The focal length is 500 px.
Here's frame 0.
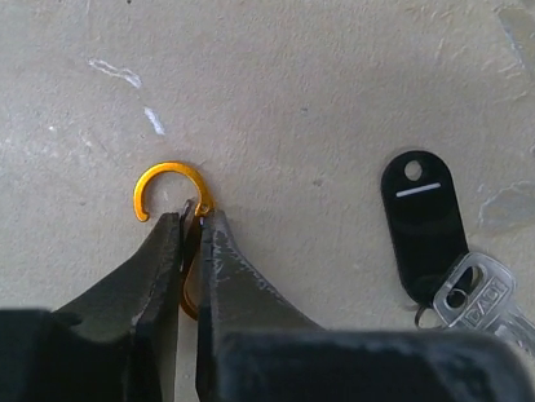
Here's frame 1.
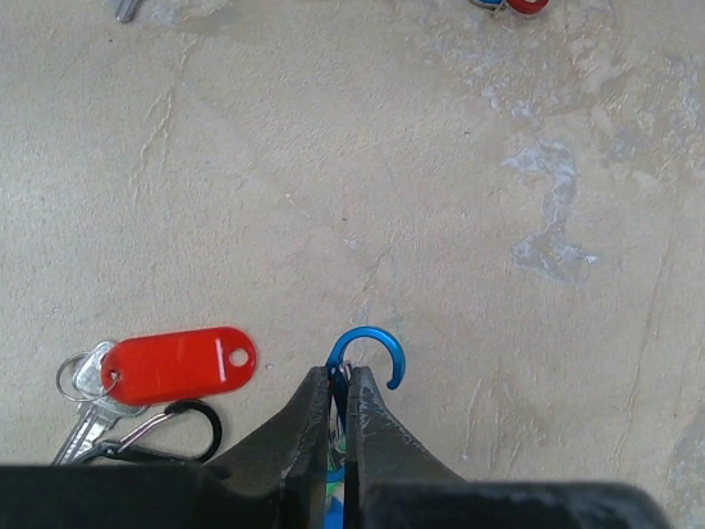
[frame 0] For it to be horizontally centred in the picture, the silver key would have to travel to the left.
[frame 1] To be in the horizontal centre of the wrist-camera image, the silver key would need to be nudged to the right.
